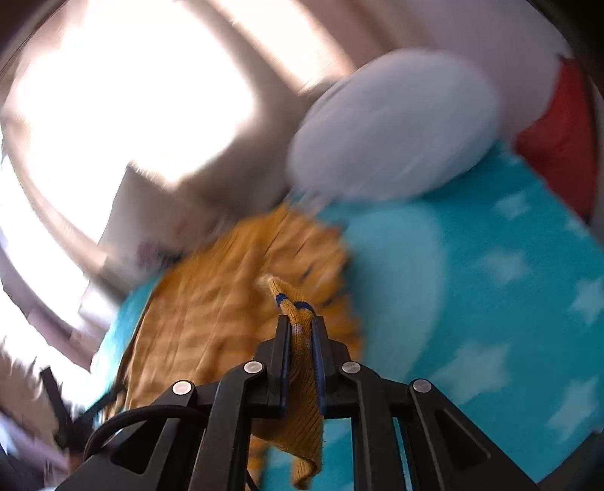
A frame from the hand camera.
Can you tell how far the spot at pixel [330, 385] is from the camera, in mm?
About 70 mm.

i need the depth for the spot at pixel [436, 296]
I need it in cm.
Depth: 18.7 cm.

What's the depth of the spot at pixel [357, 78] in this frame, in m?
It's 0.211 m away.

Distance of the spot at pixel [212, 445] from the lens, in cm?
It's roughly 4.1 cm from the lens.

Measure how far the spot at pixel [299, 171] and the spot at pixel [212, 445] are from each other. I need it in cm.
About 33.1 cm.

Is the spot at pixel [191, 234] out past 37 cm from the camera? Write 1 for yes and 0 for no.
1

